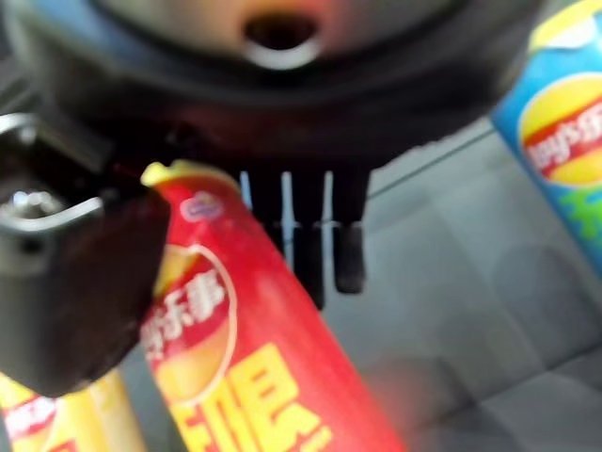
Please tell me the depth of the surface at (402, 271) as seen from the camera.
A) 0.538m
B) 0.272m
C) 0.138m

B)

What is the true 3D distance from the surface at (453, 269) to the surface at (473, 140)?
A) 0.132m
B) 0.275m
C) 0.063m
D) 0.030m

A)

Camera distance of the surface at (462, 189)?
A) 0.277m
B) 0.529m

A)

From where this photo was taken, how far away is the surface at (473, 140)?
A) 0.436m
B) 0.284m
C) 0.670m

B)

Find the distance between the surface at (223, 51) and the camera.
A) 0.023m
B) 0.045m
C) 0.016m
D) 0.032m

B)

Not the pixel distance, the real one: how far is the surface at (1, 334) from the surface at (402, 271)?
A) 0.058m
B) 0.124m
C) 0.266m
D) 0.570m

C)

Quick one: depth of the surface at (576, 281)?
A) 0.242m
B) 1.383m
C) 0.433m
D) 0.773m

A)

